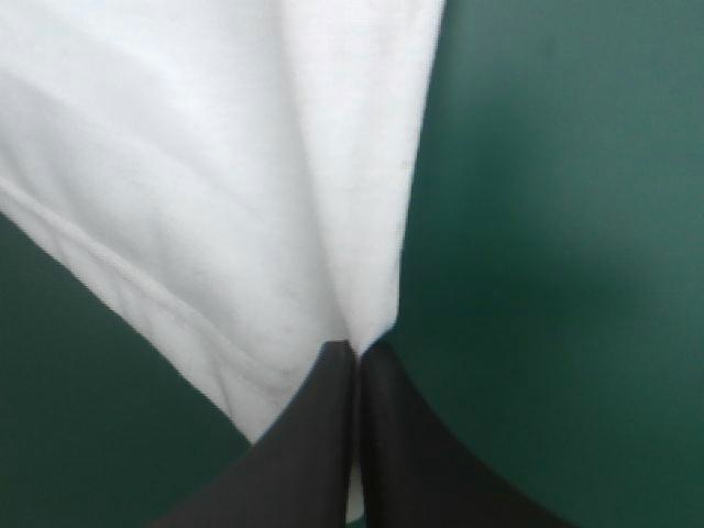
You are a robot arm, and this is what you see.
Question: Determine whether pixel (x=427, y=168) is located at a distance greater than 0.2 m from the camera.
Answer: No

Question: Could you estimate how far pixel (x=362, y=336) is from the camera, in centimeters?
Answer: Pixel (x=362, y=336) sits about 13.4 cm away.

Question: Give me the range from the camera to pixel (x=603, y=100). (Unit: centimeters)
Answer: The camera is 13.6 cm from pixel (x=603, y=100).

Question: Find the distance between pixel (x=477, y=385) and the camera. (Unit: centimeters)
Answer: Around 15.8 cm.

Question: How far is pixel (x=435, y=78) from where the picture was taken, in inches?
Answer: Maybe 5.7 in.

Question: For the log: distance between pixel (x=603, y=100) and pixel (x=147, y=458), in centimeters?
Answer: Roughly 17.7 cm in a straight line.

